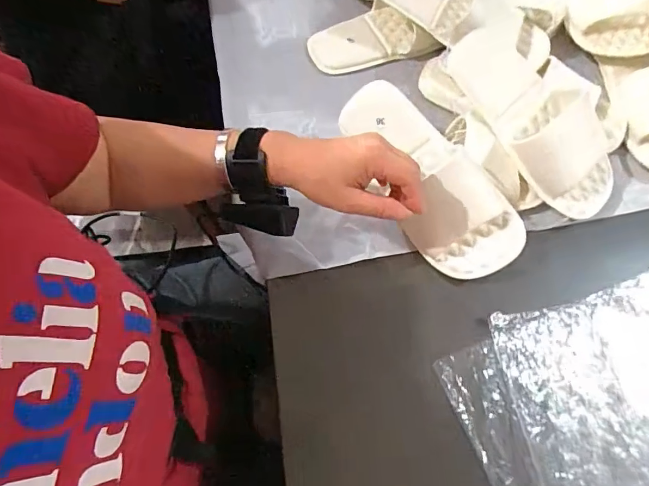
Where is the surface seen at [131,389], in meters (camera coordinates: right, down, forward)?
(-0.113, 0.086, 0.244)

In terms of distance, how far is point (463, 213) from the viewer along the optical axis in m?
0.402

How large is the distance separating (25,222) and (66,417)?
0.101 meters

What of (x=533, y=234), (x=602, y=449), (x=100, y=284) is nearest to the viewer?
(x=100, y=284)

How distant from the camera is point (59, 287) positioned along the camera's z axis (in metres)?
0.215

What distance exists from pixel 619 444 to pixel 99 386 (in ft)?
1.418

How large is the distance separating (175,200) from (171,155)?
5.1 cm

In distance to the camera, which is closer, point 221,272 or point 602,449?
point 602,449

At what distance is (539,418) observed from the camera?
38.8cm

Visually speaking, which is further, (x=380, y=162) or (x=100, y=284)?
(x=380, y=162)

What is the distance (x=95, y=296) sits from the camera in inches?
9.10

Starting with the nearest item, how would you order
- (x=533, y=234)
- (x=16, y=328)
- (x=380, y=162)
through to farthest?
(x=16, y=328), (x=380, y=162), (x=533, y=234)

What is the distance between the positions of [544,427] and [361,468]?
0.191 metres

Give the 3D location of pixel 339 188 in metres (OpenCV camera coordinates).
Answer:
(0.013, -0.046, 0.354)

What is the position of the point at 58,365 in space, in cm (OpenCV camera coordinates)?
(-13.2, 6.1, 20.7)

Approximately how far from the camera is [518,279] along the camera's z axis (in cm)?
44.7

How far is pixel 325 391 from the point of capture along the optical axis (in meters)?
0.473

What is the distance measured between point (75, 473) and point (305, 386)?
291mm

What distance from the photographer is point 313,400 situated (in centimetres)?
47.7

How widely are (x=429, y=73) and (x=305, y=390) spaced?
0.419 meters

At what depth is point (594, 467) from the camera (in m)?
0.372

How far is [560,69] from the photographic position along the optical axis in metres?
0.475

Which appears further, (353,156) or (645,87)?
(645,87)
